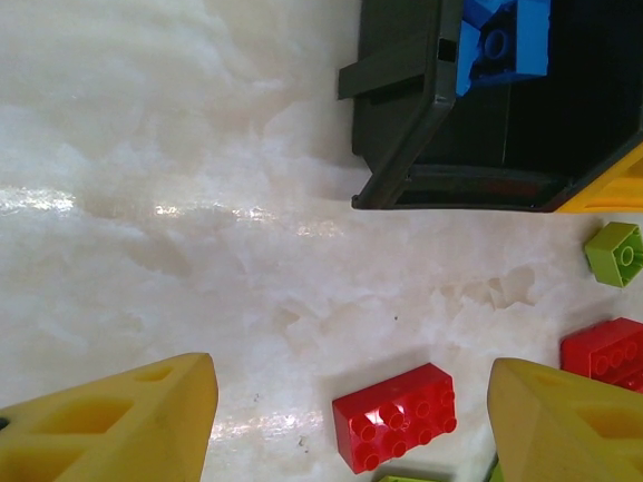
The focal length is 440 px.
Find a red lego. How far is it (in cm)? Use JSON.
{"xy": [395, 415], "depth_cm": 21.7}
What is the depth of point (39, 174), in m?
0.161
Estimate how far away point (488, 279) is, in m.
0.266
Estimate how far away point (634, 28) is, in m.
0.191
